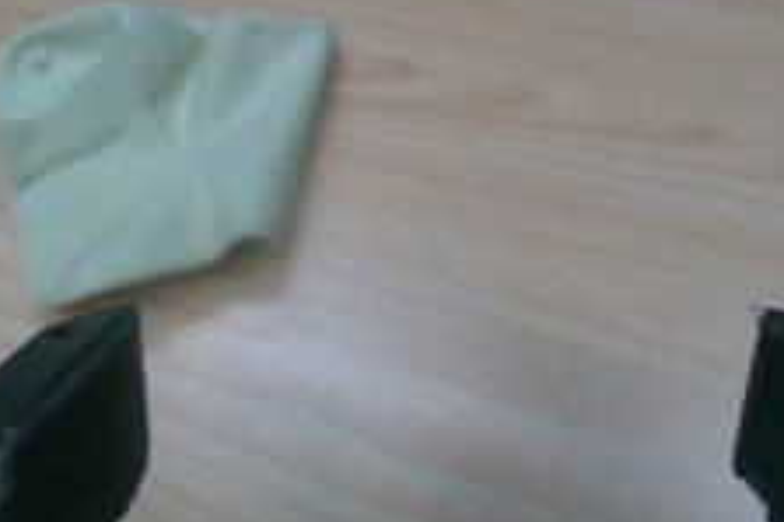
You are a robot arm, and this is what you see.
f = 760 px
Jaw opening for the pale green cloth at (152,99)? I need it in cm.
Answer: About 9.0 centimeters.
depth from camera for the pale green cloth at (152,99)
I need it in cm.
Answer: About 21.9 centimeters.
